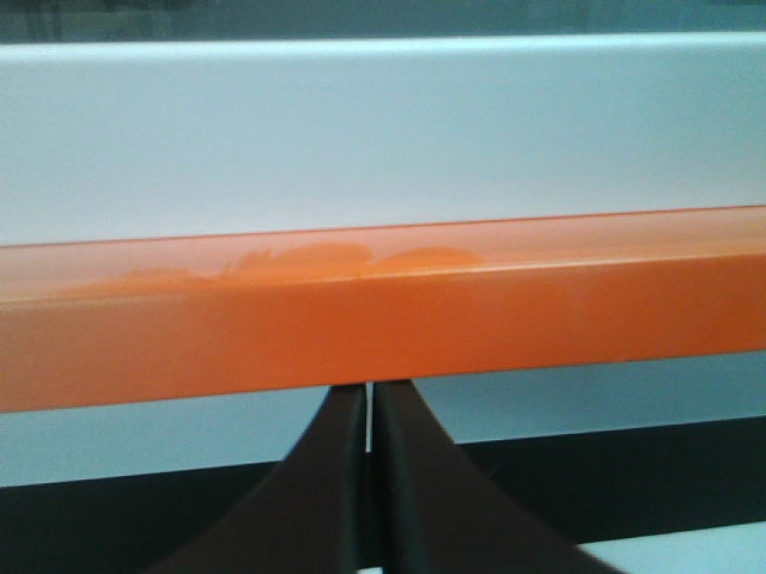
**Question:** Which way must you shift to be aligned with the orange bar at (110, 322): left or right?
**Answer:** left

